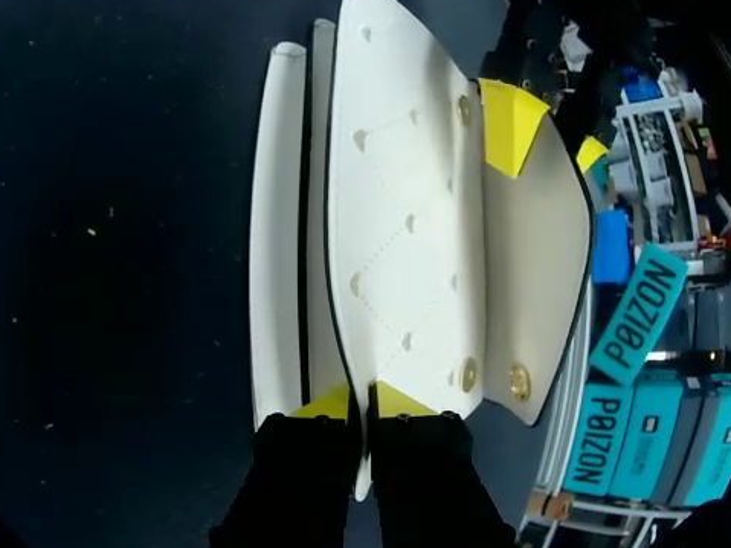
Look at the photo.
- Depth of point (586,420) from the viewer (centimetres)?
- ~66.9 centimetres
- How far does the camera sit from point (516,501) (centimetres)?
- ~35.2 centimetres
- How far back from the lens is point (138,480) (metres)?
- ~0.084 metres
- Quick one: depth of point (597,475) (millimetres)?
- ~608 millimetres
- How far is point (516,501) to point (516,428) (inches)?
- ~6.7 inches
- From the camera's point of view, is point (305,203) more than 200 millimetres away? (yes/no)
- no
